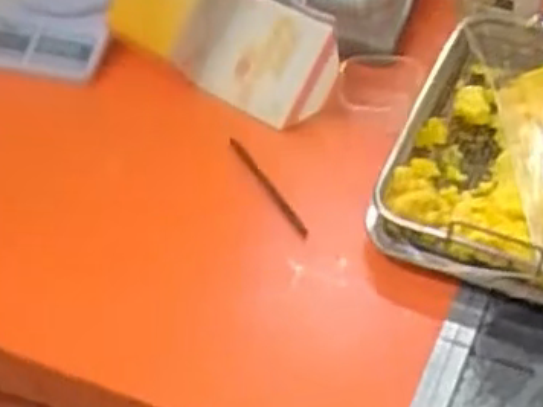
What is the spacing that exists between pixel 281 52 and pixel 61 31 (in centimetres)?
25.0

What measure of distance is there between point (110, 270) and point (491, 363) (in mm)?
499

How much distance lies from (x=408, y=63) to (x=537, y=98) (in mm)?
131

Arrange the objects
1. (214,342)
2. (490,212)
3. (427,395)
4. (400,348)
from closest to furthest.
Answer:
(427,395)
(490,212)
(400,348)
(214,342)

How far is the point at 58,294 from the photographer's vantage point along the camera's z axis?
1078 mm

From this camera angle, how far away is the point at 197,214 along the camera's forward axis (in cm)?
98.4

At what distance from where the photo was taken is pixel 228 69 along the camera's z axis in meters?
0.96

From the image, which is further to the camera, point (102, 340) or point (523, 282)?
point (102, 340)

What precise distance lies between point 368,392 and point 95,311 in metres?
0.34

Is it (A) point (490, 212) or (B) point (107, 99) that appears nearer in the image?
(A) point (490, 212)

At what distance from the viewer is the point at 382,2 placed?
985 mm

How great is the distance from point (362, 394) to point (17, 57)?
0.49 metres

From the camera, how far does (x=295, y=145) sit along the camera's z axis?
2.976ft

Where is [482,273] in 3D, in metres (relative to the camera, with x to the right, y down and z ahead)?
(0.173, 0.057, 0.756)

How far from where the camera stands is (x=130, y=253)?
105.9 centimetres

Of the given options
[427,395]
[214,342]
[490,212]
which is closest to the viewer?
[427,395]

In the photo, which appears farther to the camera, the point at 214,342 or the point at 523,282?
the point at 214,342

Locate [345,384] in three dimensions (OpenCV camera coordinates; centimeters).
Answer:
(7.7, 19.0, 96.9)

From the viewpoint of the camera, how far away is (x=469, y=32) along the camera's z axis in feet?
3.12

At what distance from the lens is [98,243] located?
1.06 meters

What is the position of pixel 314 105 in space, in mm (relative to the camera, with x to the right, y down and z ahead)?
(44, -98, 945)

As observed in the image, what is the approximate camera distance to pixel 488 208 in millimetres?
802

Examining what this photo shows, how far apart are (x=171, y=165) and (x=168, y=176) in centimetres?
1.6
